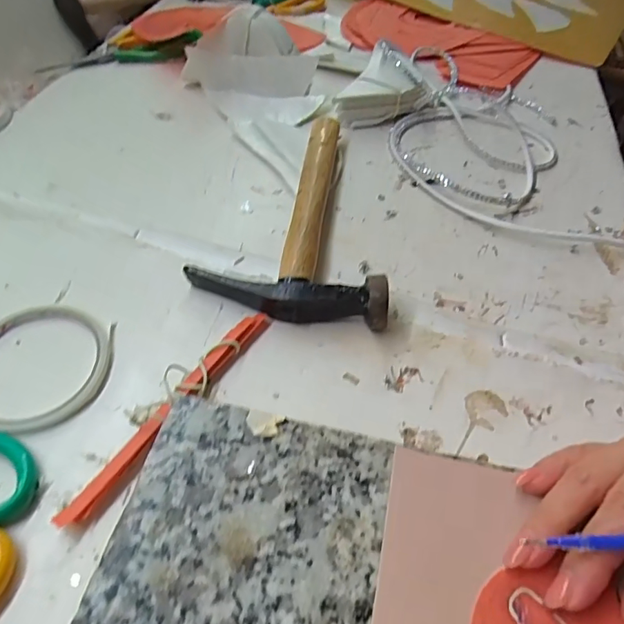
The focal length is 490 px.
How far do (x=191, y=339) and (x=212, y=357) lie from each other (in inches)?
1.08

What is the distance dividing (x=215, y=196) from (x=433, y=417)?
261 millimetres

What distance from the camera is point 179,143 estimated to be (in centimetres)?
46.1

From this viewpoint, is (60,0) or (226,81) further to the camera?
(60,0)

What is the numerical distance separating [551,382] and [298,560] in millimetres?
193

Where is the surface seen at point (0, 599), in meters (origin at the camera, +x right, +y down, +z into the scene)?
(-0.140, 0.129, 0.218)

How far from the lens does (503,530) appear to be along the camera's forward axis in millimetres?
222

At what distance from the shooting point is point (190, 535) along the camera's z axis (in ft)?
0.717

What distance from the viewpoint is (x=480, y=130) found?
50.1 centimetres

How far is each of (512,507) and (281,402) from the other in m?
0.134

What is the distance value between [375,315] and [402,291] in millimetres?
54

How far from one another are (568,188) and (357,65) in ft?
0.936

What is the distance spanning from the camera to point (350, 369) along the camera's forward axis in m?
0.307

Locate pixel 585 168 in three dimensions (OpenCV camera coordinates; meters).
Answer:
(0.258, -0.136, 0.459)

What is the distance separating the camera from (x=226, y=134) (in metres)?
0.471

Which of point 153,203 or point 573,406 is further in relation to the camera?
point 153,203

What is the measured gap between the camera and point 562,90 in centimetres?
56.5

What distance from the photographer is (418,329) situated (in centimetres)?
32.9

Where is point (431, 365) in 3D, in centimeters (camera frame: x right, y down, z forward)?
(7.6, 3.4, 31.1)

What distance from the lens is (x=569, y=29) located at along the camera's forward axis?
71.6 cm

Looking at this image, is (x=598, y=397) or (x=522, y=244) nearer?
(x=598, y=397)

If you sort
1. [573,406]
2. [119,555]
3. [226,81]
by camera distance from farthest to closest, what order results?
[226,81] → [573,406] → [119,555]

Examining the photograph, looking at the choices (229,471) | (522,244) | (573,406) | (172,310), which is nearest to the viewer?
(229,471)
